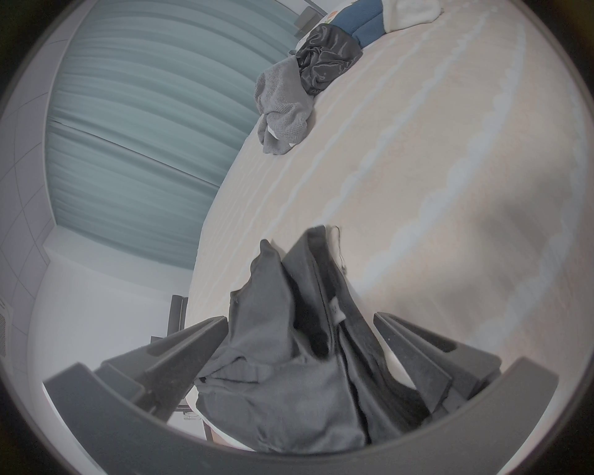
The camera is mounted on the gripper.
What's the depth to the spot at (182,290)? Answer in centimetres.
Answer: 202.8
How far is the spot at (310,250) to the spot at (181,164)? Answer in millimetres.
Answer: 1741
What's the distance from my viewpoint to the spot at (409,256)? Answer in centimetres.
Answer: 8.9
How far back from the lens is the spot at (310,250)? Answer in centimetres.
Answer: 13.7
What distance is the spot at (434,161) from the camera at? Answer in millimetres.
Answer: 86
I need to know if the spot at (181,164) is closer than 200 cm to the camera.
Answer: Yep.
